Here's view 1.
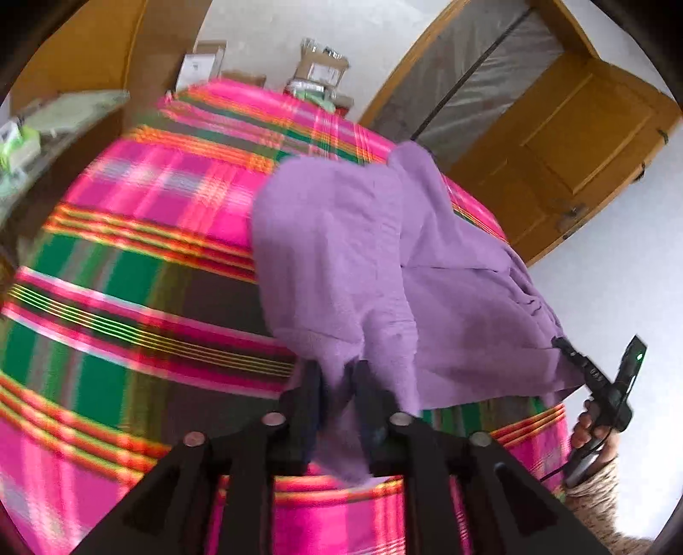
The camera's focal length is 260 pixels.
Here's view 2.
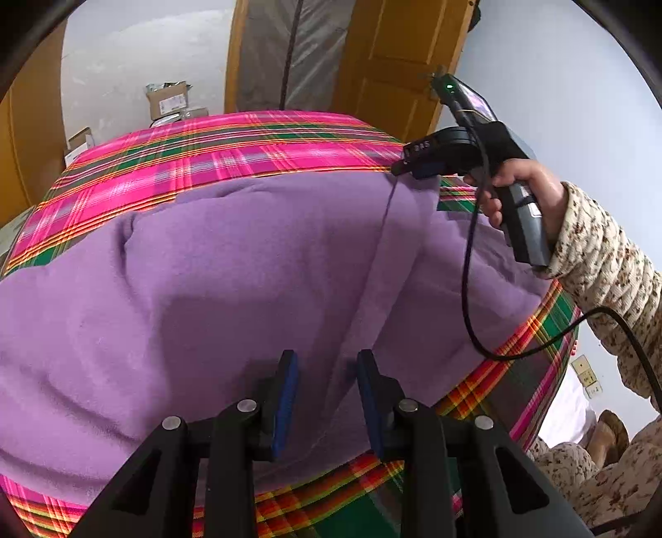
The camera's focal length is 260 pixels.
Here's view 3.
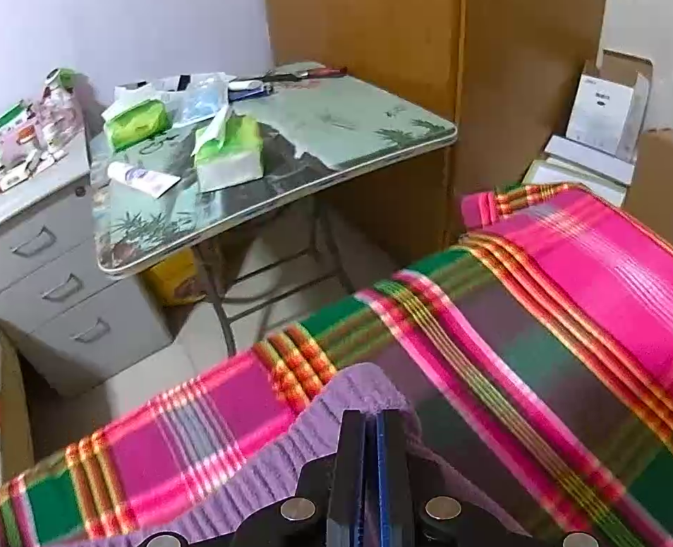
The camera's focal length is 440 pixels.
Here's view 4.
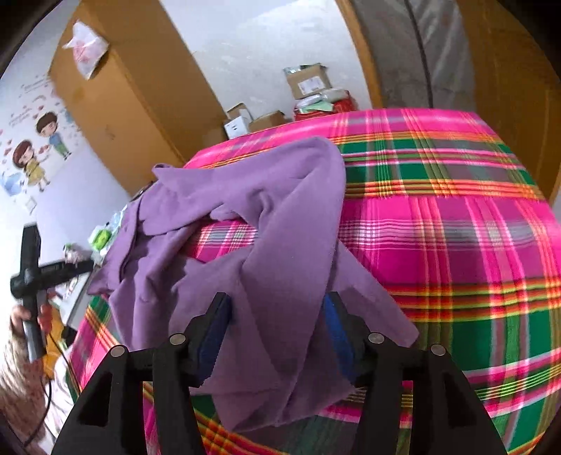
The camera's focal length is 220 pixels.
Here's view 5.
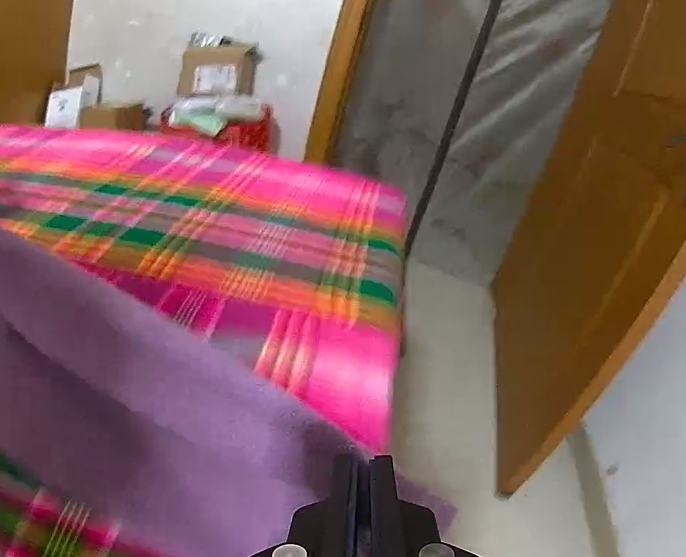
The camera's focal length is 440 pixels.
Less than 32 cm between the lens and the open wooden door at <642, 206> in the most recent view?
no
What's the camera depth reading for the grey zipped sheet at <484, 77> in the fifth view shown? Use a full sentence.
Along the camera's viewing axis, the grey zipped sheet at <484, 77> in the fifth view shown is 141.6 cm out.
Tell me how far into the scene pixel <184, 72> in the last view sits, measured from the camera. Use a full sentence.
Pixel <184, 72> in the last view lies at roughly 111.3 cm from the camera.
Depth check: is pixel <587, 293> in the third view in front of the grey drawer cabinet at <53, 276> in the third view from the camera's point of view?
yes
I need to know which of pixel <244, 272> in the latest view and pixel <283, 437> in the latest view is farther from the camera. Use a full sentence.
Ranking pixel <244, 272> in the latest view and pixel <283, 437> in the latest view by depth, the farther comes out as pixel <244, 272> in the latest view.
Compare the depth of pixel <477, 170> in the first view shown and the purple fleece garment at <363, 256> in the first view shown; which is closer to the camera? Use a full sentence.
The nearer to the camera, of pixel <477, 170> in the first view shown and the purple fleece garment at <363, 256> in the first view shown, is the purple fleece garment at <363, 256> in the first view shown.
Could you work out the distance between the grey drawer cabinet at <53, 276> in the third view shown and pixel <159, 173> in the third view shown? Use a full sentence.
Pixel <159, 173> in the third view shown lies at a distance from the grey drawer cabinet at <53, 276> in the third view shown of about 43.9 cm.
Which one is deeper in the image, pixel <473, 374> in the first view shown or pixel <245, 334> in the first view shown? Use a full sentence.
When pixel <245, 334> in the first view shown and pixel <473, 374> in the first view shown are compared by camera distance, the farther is pixel <473, 374> in the first view shown.
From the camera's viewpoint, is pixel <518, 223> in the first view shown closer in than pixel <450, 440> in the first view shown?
no
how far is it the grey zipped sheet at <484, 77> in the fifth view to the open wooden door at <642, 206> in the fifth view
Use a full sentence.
Taking depth into account, the grey zipped sheet at <484, 77> in the fifth view and the open wooden door at <642, 206> in the fifth view are 87.8 cm apart.
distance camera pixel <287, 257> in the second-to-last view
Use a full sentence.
Looking through the camera, pixel <287, 257> in the second-to-last view is about 15.8 cm away.
